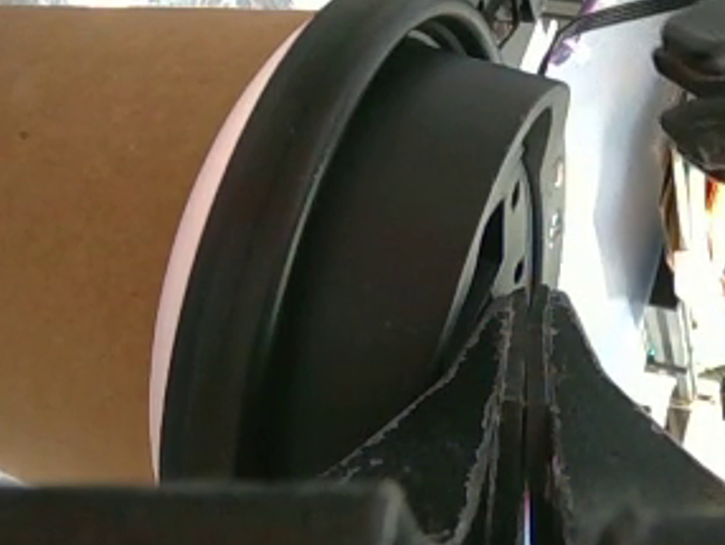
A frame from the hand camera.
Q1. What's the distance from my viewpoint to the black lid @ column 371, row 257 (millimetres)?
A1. In this image, the depth of the black lid @ column 371, row 257 is roughly 104mm.

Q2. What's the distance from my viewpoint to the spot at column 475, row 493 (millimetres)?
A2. In this image, the depth of the spot at column 475, row 493 is roughly 77mm.

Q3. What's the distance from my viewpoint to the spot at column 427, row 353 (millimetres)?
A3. In this image, the depth of the spot at column 427, row 353 is roughly 103mm.

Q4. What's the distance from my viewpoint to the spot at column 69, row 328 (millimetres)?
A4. In this image, the depth of the spot at column 69, row 328 is roughly 111mm.

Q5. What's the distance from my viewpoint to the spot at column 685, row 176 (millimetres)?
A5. In this image, the depth of the spot at column 685, row 176 is roughly 673mm.

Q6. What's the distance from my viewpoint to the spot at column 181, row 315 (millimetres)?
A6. In this image, the depth of the spot at column 181, row 315 is roughly 100mm.

